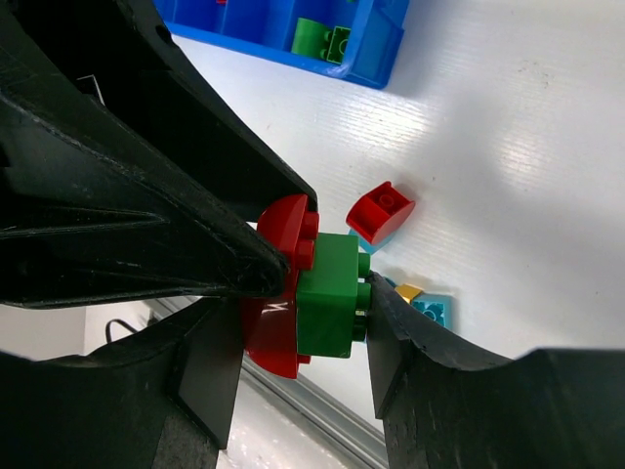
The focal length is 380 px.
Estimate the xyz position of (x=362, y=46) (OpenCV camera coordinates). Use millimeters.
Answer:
(33, -147, 303)

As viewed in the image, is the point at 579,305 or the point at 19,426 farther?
the point at 579,305

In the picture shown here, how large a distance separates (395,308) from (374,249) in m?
0.267

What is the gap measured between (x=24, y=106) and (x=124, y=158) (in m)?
0.021

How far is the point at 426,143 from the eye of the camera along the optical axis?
35.3cm

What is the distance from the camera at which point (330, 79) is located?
0.398 meters

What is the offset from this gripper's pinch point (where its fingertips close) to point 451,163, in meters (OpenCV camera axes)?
(0.123, -0.080, 0.194)

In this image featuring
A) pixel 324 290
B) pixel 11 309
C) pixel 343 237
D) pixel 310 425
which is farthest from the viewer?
pixel 11 309

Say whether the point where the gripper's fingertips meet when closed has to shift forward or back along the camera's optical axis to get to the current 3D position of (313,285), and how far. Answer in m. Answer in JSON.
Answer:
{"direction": "back", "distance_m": 0.029}

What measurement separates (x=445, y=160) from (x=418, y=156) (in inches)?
1.02

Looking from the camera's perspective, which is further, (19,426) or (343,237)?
(343,237)

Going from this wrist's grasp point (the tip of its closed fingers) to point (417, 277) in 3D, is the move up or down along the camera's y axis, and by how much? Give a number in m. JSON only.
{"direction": "down", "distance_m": 0.026}

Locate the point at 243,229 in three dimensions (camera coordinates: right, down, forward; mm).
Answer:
(-21, -1, 103)

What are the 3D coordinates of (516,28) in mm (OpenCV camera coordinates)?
(155, -161, 301)

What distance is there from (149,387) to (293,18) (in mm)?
358

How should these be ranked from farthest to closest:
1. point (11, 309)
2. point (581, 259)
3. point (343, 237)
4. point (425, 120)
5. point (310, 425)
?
point (11, 309) > point (310, 425) > point (425, 120) > point (581, 259) > point (343, 237)

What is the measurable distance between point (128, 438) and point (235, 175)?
92mm

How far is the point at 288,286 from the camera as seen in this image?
0.117 meters

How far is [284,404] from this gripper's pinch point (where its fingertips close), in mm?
413

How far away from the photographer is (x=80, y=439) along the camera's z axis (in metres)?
0.050

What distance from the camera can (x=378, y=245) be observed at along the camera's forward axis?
0.367 metres

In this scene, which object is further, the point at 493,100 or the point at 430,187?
the point at 430,187

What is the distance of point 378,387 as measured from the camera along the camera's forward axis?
104mm

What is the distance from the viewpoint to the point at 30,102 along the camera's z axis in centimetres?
8.0

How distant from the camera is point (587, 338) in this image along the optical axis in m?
0.303

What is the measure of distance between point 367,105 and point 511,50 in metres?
0.132

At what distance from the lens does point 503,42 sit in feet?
1.010
